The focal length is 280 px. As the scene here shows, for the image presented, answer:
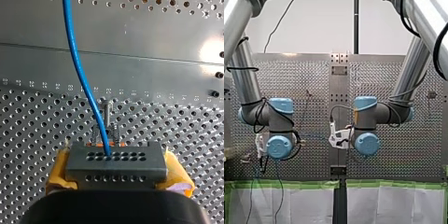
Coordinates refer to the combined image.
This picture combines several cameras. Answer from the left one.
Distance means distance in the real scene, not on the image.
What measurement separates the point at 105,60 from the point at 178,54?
11.1 cm

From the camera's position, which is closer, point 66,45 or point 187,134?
point 66,45

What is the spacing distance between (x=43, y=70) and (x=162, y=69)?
18.2cm

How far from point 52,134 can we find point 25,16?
184mm

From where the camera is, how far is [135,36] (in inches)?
16.47

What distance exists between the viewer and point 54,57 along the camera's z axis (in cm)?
42.5

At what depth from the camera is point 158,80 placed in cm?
43.7

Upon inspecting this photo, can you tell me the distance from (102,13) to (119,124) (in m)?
0.171

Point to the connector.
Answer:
(117, 161)

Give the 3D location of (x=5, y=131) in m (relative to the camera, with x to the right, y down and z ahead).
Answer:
(-0.173, 0.031, 0.457)

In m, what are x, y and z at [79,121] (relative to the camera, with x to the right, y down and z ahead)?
(-0.052, 0.016, 0.454)

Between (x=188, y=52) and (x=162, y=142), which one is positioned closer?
(x=188, y=52)

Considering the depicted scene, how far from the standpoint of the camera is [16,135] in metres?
0.459

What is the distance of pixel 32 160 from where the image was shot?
18.56 inches

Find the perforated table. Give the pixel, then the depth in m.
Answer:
(212, 50), 0.425 m

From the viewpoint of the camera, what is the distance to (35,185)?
1.594ft

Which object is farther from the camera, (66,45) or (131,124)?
(131,124)

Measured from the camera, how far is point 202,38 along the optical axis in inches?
16.55

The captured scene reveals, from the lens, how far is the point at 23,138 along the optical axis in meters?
0.461
